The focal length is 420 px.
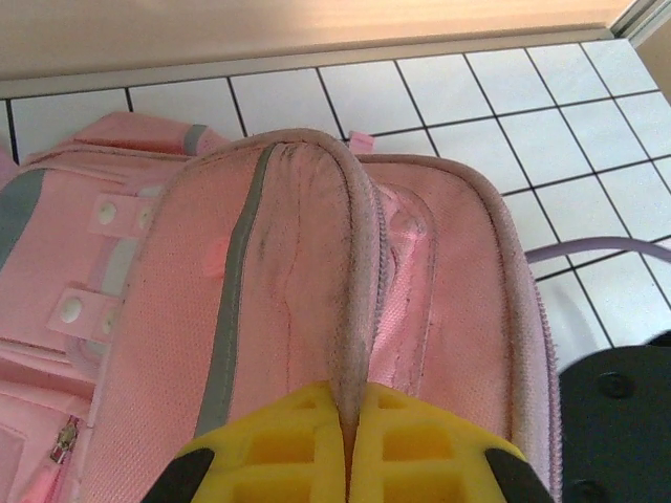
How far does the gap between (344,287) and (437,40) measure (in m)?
0.535

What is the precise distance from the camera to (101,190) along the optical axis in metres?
0.318

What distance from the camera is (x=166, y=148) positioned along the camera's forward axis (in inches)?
14.76

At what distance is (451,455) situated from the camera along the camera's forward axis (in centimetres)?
6.4

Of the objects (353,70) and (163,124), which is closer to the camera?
(163,124)

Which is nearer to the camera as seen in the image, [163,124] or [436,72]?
[163,124]

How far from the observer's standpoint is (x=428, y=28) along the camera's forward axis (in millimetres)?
518

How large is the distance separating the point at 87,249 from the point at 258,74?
10.23 inches

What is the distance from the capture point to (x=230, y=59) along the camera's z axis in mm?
458

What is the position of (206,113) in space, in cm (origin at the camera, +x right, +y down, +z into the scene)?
(-12.8, -14.1, 41.4)

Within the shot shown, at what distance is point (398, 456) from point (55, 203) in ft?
1.097

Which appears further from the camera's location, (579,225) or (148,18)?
(579,225)

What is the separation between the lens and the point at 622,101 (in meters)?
0.566

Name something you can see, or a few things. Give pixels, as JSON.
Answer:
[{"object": "bag", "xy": [295, 263]}, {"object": "purple cable", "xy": [598, 244]}]

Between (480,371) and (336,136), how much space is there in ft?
1.209

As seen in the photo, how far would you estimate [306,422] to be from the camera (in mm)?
73

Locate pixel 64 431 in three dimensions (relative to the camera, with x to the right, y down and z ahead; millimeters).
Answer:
(-176, 116, 268)

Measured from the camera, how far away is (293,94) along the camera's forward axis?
1.463ft
